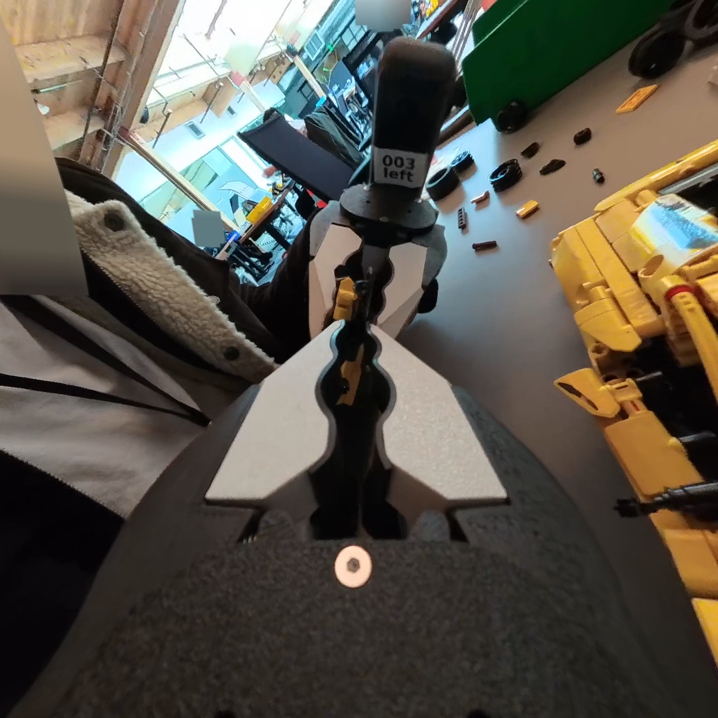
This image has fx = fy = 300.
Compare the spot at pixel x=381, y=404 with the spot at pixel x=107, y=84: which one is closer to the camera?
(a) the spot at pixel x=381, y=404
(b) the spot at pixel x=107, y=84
a
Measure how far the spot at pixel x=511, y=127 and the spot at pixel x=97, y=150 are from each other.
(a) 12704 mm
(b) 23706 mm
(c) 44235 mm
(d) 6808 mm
d
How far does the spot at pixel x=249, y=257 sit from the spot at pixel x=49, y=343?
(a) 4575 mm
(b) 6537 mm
a
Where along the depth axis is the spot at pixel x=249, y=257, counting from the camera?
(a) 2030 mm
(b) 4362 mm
b
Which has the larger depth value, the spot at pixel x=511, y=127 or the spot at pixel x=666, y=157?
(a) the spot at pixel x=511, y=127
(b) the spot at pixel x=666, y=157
a
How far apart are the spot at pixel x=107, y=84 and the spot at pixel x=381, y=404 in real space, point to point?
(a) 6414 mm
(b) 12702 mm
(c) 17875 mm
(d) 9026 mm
a
